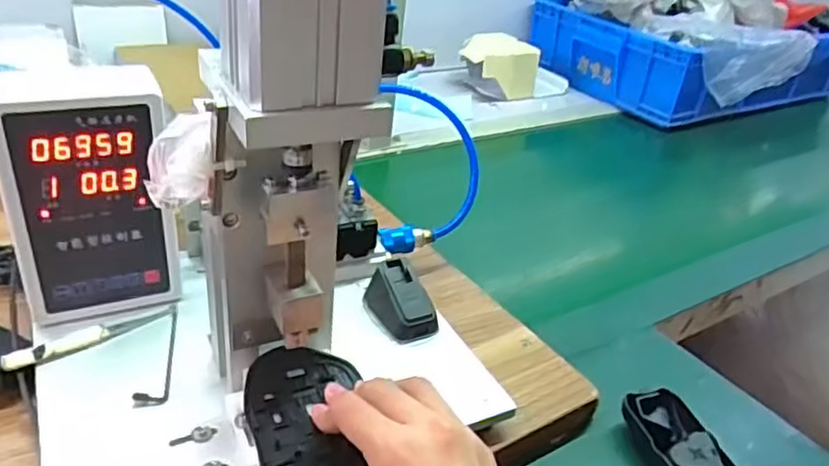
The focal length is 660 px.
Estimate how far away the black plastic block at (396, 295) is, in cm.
54.1
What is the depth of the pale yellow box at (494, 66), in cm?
118.4
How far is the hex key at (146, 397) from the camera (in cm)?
48.4
